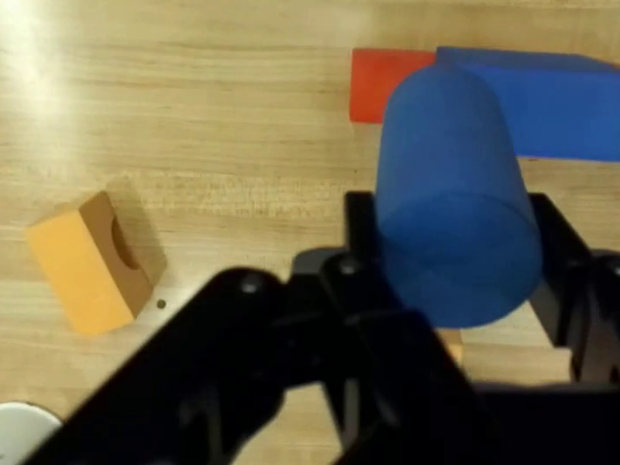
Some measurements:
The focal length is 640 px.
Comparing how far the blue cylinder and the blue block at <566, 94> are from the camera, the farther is the blue block.
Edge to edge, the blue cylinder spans 35 millimeters.
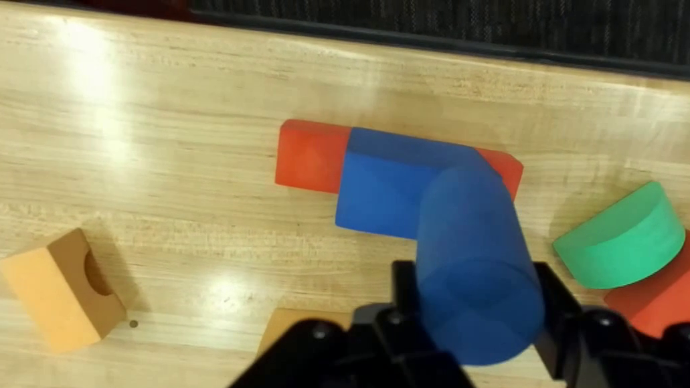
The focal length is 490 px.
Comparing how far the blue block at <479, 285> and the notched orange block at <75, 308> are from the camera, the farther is the notched orange block.
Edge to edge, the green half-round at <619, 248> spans 52 millimeters.
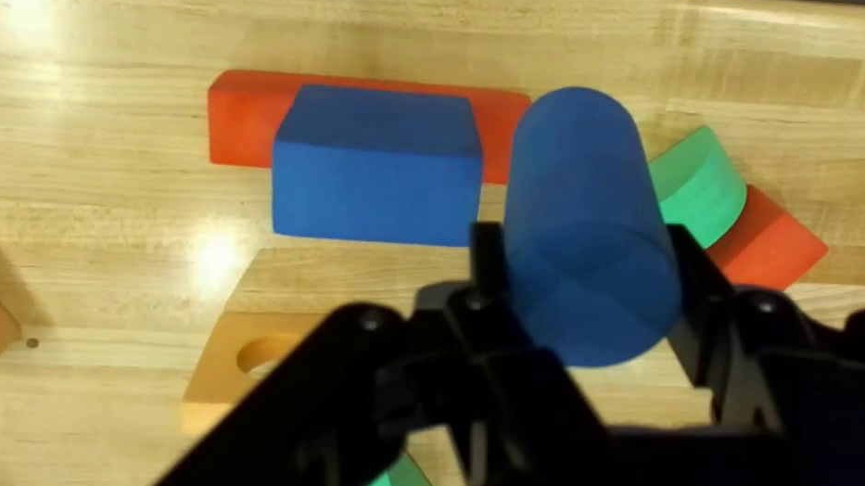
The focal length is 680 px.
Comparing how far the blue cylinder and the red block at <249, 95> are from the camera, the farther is the red block.
